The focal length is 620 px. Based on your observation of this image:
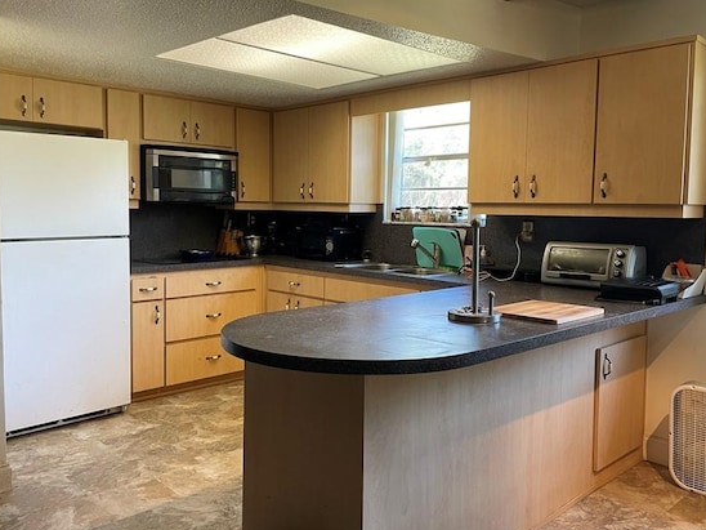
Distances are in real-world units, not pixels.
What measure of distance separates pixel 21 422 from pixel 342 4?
2713mm

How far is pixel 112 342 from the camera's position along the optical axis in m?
3.70

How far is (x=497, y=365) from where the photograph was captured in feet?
7.42

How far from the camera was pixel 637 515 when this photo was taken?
267 cm

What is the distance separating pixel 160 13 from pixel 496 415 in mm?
2009

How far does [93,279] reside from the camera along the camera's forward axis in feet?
11.7

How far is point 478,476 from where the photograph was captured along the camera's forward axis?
221 cm

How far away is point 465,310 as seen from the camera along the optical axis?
235cm

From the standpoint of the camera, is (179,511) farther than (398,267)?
No

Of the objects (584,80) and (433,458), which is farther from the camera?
(584,80)

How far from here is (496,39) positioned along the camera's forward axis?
295cm

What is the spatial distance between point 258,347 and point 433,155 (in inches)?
112

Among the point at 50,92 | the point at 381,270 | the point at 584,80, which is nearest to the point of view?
the point at 584,80

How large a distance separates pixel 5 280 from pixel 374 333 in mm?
2209

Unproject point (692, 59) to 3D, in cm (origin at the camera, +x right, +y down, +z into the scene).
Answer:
(149, -90, 275)

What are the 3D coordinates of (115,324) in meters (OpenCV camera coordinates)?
(-1.42, 0.35, 3.69)

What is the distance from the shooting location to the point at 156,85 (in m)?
3.94

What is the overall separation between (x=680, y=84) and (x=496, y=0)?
0.91 meters

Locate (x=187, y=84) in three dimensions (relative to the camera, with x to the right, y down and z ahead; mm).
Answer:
(-1050, -1144, 3903)

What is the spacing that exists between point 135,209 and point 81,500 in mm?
2210

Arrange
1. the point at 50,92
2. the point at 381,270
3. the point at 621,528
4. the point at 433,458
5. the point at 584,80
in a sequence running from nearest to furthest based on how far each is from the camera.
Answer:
1. the point at 433,458
2. the point at 621,528
3. the point at 584,80
4. the point at 50,92
5. the point at 381,270

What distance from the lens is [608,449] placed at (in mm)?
2946

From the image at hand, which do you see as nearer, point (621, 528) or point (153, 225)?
point (621, 528)
